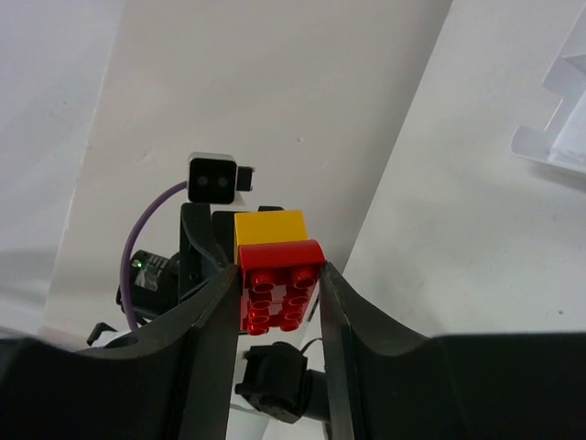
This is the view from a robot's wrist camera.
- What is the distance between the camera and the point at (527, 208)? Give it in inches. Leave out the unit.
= 12.0
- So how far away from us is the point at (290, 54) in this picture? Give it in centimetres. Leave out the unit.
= 68.3
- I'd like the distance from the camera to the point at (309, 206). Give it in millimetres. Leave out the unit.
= 758
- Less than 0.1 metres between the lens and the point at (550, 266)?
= no
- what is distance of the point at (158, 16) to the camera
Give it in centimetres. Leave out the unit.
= 65.0
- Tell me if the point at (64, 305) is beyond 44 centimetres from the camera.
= yes
